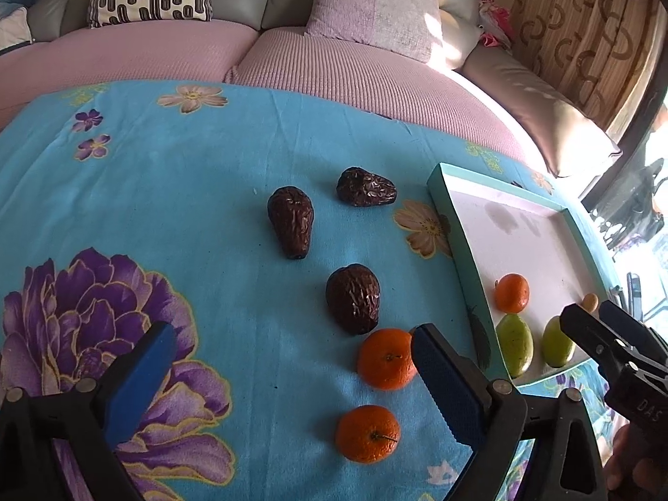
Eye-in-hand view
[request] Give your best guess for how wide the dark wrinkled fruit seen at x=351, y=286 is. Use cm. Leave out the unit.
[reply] 3.3
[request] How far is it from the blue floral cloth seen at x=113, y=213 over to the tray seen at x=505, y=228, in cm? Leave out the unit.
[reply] 40.3
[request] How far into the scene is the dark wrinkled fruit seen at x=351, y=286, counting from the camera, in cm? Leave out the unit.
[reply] 17.3
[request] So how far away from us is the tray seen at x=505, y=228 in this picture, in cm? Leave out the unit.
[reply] 28.0
